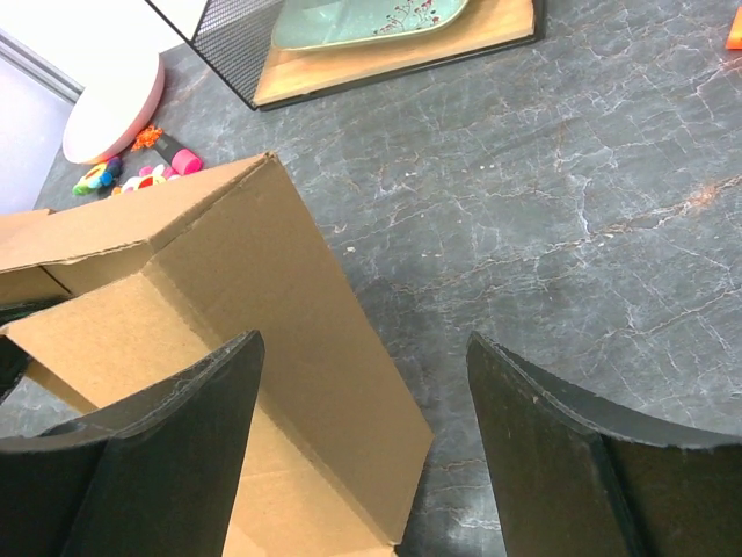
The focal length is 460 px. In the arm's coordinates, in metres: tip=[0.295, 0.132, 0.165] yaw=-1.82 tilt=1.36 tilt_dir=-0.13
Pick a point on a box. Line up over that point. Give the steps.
Box: at (215, 254)
Where the gripper would land: (487, 413)
Error right in the picture ≈ -0.034 m
Error up in the picture ≈ 0.024 m
Picture right, in the arm's axes = (cos(yaw), sin(yaw)) = (cos(-1.82), sin(-1.82)) = (-0.247, -0.969)
Picture up, in the arm's axes = (-sin(yaw), cos(yaw)) = (0.969, -0.247)
Move = error right * picture right + error up * picture up = -0.034 * (-0.247, -0.969) + 0.024 * (0.969, -0.247) = (0.032, 0.027) m
New position = tip + move = (0.295, 0.132) + (0.032, 0.027) = (0.327, 0.159) m
Length of the move = sqrt(0.032^2 + 0.027^2) = 0.042 m
Already lined up (within 0.02 m)? 0.042 >= 0.02, so no
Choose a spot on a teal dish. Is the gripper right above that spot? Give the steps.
Teal dish: at (310, 23)
Where the gripper would land: (487, 413)
Error right in the picture ≈ -0.118 m
Error up in the picture ≈ 0.382 m
Picture right, in the arm's axes = (cos(yaw), sin(yaw)) = (cos(-1.82), sin(-1.82)) = (-0.247, -0.969)
Picture up, in the arm's axes = (-sin(yaw), cos(yaw)) = (0.969, -0.247)
Move = error right * picture right + error up * picture up = -0.118 * (-0.247, -0.969) + 0.382 * (0.969, -0.247) = (0.399, 0.020) m
New position = tip + move = (0.295, 0.132) + (0.399, 0.020) = (0.694, 0.152) m
Length of the move = sqrt(0.399^2 + 0.020^2) = 0.400 m
Lined up (within 0.02 m)? 0.400 >= 0.02, so no
